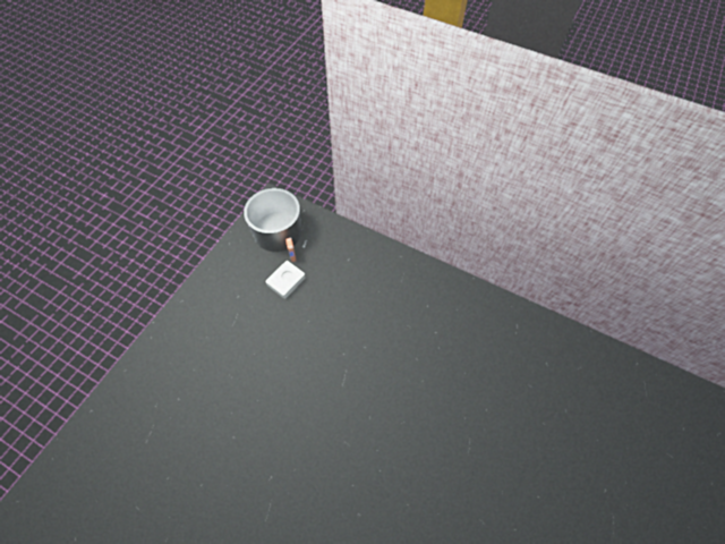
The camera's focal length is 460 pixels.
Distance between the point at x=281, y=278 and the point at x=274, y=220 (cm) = 17.9 cm
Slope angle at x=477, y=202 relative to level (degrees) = 90°
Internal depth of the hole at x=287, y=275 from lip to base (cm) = 1.0 cm
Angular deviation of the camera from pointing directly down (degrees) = 30°
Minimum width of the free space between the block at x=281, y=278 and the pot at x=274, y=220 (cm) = 4.2 cm
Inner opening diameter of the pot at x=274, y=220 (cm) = 12.0 cm
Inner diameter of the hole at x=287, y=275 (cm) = 2.8 cm
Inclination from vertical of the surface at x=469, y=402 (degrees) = 90°
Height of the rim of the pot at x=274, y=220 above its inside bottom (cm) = 8.3 cm
